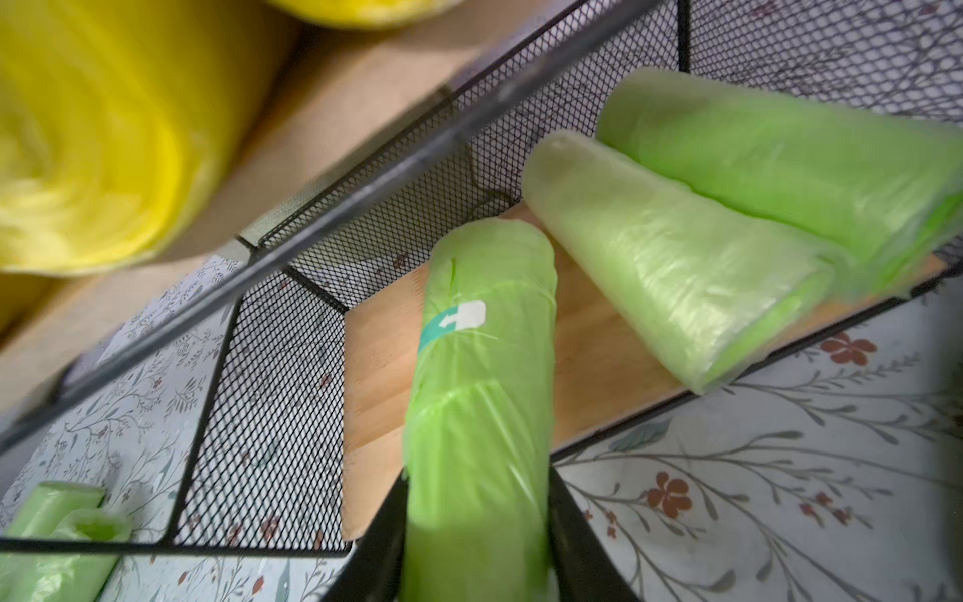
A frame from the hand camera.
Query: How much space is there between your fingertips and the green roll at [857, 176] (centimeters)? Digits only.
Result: 14.7
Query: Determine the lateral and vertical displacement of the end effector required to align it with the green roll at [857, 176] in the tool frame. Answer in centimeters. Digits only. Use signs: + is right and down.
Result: [11.9, -7.1]
